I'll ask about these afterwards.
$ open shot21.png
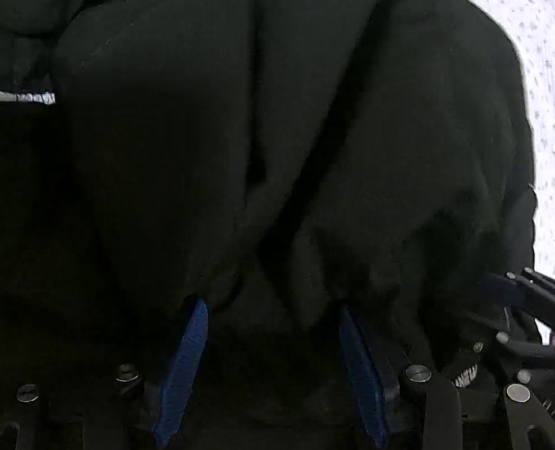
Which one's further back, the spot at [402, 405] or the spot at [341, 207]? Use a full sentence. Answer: In this photo, of the spot at [402, 405] and the spot at [341, 207], the more distant one is the spot at [341, 207].
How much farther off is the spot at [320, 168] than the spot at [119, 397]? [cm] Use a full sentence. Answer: Relative to the spot at [119, 397], the spot at [320, 168] is further back by 4.2 cm.
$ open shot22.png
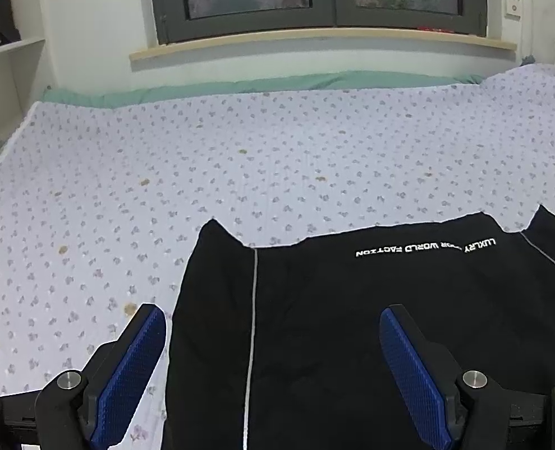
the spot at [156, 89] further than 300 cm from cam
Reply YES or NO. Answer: NO.
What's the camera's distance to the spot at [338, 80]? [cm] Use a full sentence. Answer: From where the picture was taken, the spot at [338, 80] is about 107.8 cm away.
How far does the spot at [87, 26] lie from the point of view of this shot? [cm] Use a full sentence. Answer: The spot at [87, 26] appears at a camera distance of 103.5 cm.
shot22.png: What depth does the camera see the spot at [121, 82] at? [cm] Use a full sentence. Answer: Seen from the camera, the spot at [121, 82] lies at a depth of 116.2 cm.
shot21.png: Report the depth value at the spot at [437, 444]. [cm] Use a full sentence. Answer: In camera coordinates, the spot at [437, 444] has a depth of 5.5 cm.
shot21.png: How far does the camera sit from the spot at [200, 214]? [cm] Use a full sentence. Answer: The distance between the lens and the spot at [200, 214] is 9.6 cm.
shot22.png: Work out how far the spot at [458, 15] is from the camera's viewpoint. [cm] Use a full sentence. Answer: Measured from the camera, the spot at [458, 15] is 105.0 cm away.
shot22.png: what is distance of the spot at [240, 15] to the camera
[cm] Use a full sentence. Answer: Seen from the camera, the spot at [240, 15] lies at a depth of 111.6 cm.
